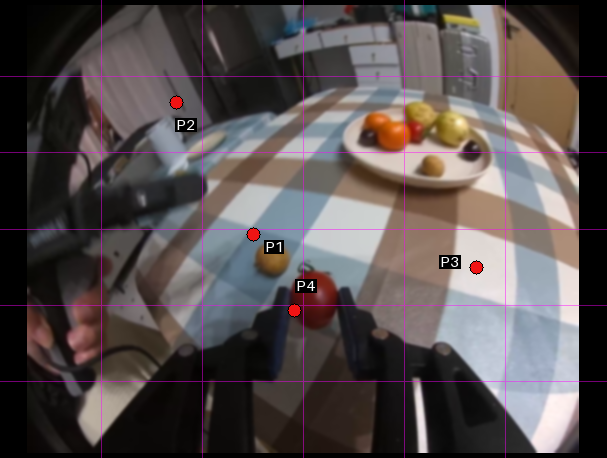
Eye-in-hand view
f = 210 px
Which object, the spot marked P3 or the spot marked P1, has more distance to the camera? The spot marked P1
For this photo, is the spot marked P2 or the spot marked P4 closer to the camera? The spot marked P4
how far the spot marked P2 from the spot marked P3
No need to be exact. 3573 millimeters
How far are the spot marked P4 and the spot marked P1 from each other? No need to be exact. 119 millimeters
